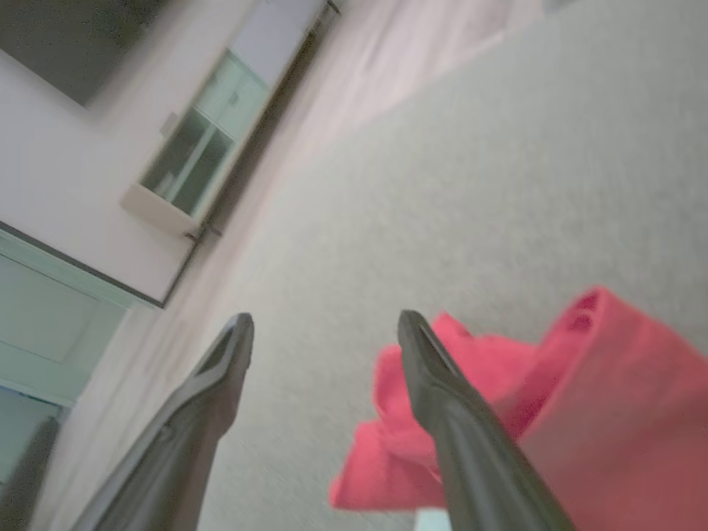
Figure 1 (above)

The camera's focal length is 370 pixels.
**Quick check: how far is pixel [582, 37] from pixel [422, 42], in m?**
roughly 1.37 m

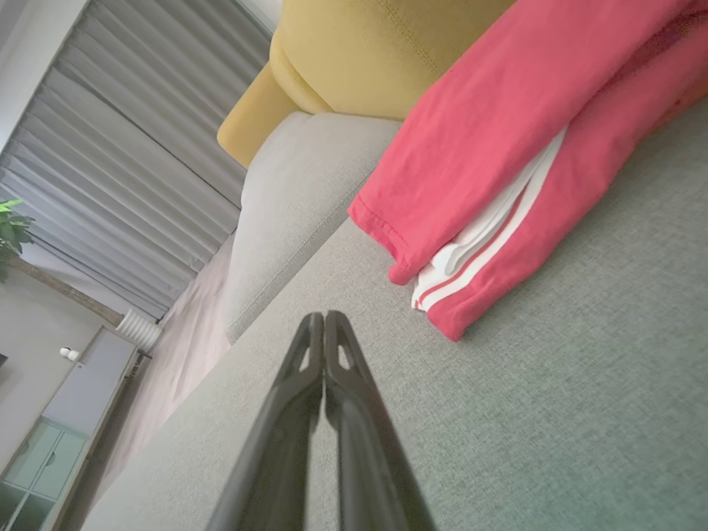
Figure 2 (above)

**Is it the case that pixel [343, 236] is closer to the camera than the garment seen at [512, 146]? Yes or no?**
no

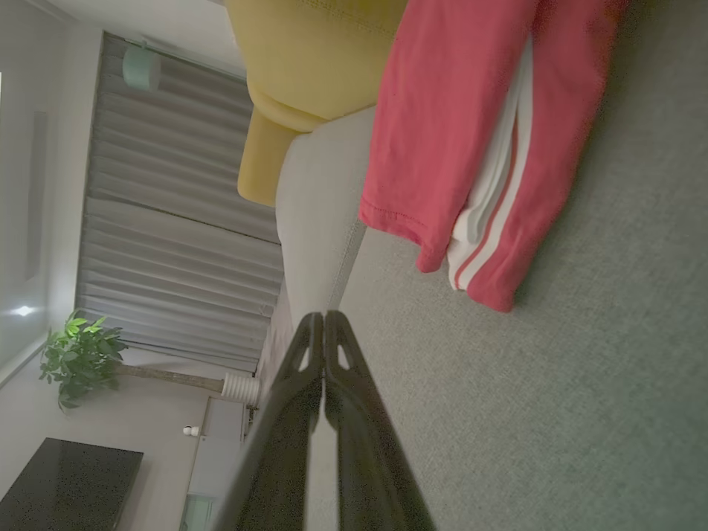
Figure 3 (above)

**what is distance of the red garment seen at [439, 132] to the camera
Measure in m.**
roughly 0.23 m

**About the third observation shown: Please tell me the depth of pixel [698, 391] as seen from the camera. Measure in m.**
roughly 0.12 m

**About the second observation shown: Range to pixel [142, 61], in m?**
roughly 3.13 m

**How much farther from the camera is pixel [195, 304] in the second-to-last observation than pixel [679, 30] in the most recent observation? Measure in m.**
2.79 m

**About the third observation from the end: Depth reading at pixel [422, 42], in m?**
roughly 1.43 m

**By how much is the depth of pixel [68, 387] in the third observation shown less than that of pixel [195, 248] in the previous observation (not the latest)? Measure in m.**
1.00 m

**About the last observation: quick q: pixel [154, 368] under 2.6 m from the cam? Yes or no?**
no

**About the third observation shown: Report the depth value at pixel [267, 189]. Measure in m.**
roughly 2.88 m

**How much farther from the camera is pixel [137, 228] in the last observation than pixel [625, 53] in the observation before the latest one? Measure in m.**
3.38 m

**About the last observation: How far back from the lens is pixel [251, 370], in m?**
roughly 4.31 m

